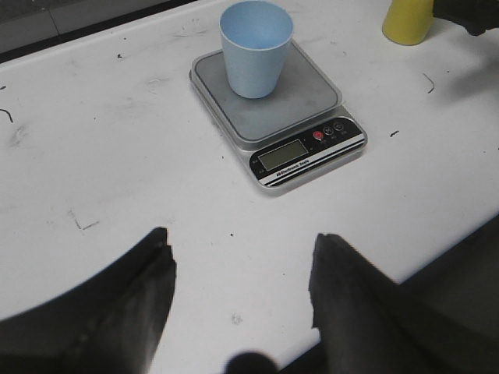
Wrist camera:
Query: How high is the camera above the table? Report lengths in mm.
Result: 370 mm.
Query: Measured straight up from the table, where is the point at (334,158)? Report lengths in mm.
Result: 20 mm.
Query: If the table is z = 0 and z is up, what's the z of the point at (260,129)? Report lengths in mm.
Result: 36 mm.
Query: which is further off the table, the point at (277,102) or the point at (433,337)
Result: The point at (433,337).
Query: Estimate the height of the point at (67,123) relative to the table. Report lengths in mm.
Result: 0 mm.
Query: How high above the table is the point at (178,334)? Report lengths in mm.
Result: 0 mm.
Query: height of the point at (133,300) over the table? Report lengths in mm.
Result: 281 mm.
